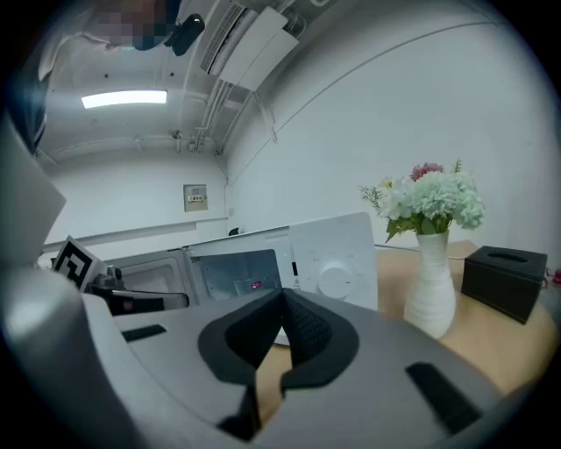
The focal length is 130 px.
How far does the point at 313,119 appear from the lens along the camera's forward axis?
1.023m

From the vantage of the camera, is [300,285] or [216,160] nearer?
[300,285]

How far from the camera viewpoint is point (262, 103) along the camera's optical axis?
4.838 feet

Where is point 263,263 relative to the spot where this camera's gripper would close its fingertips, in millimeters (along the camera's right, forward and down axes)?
(-76, 429, 114)

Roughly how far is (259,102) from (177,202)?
88.85 inches

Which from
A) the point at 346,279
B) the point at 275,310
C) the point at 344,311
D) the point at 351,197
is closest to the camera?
the point at 344,311

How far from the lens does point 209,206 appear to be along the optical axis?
99.69 inches

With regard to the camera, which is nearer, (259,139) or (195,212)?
(259,139)

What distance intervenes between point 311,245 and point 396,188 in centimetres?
15.2

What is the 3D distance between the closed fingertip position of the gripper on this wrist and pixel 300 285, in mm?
73

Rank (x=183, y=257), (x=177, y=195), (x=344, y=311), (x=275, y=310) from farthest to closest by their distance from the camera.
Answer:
(x=177, y=195) > (x=183, y=257) > (x=275, y=310) > (x=344, y=311)

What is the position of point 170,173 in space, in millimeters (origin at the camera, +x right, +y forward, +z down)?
(-2262, 2084, -1007)

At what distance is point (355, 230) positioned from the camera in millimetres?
135

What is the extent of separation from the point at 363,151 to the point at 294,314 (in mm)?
1039

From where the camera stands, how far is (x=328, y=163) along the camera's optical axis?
3.233 ft

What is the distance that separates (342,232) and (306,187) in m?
1.110

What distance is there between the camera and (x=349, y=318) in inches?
2.21

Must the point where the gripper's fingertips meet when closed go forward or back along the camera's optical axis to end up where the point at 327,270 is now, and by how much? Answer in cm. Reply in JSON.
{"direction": "forward", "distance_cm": 2.8}

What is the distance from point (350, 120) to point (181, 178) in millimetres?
2946

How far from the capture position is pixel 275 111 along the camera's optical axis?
1378 mm

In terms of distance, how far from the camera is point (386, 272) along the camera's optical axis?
432 millimetres

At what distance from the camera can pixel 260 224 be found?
6.057ft

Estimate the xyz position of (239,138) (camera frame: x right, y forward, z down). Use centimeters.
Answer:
(-80.5, 213.1, -157.4)

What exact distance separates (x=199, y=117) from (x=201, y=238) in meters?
2.275

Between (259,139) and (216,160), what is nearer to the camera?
(259,139)

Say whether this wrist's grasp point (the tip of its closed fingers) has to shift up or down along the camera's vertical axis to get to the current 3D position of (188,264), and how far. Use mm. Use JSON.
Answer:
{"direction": "down", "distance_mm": 64}

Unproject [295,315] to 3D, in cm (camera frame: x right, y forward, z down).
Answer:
(0.9, 8.1, 6.3)
